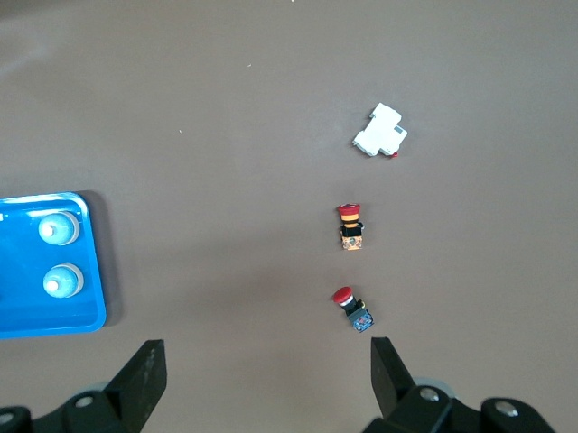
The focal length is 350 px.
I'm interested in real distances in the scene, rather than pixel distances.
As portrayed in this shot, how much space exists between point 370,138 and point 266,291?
0.330 metres

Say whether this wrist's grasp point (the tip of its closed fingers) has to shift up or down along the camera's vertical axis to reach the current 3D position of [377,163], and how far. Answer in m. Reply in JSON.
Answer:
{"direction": "up", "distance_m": 0.154}

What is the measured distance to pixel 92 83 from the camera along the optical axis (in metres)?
0.619

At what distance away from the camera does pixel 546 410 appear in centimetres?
65.1

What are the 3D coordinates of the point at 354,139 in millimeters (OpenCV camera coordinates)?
(105, -130, 577)

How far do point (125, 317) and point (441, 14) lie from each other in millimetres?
783

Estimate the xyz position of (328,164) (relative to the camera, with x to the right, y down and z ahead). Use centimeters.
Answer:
(6.5, -9.4, 61.4)

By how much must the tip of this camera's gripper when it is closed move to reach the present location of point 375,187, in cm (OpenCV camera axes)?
(15.9, -11.4, 45.1)

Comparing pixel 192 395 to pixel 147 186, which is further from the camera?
pixel 192 395

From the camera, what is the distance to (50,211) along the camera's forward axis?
2.116 ft

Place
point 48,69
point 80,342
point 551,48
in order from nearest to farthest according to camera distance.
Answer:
point 551,48
point 48,69
point 80,342

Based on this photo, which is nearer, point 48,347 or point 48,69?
point 48,69

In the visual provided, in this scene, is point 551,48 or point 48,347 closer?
point 551,48

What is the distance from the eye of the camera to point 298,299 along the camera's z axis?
650mm

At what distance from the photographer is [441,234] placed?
0.619 m

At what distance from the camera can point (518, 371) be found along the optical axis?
0.644 meters

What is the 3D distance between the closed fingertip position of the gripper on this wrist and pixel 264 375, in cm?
56.8

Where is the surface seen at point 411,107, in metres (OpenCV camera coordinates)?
(0.205, -0.188, 0.594)

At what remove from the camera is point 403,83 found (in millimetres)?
589

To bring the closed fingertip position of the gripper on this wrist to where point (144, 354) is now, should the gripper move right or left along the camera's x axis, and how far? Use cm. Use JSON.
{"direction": "left", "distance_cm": 4.5}

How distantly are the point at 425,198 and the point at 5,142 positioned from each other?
772 millimetres

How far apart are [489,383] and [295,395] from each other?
367 mm

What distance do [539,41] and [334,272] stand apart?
515 millimetres

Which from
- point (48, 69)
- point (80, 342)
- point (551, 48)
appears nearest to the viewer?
point (551, 48)

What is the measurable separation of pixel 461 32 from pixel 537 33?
0.121 meters

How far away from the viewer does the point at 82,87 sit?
62.1cm

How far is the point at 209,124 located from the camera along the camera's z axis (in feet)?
2.023
